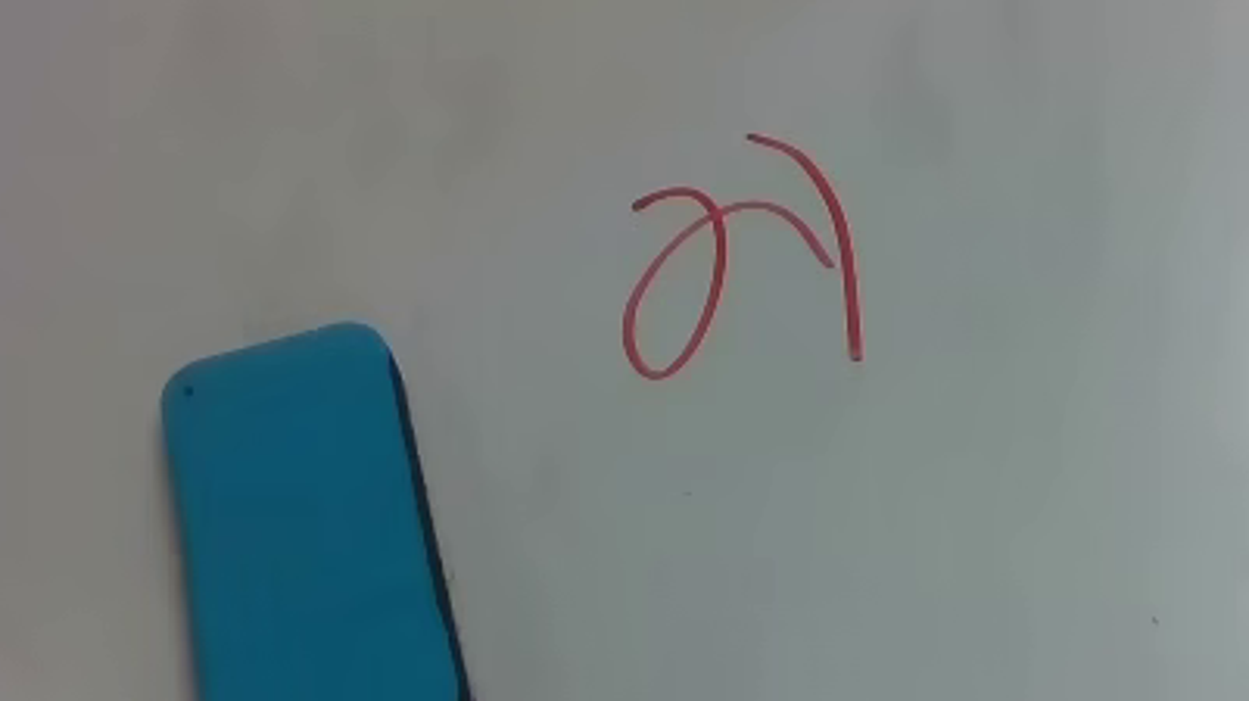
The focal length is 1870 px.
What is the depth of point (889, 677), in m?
0.390
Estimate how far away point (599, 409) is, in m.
0.435
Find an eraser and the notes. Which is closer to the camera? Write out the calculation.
Eraser: pixel (316, 559), depth ≈ 39.8 cm
Notes: pixel (742, 260), depth ≈ 45.8 cm
Compare the depths: 39.8 < 45.8
Closer to the camera: eraser
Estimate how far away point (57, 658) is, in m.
0.404
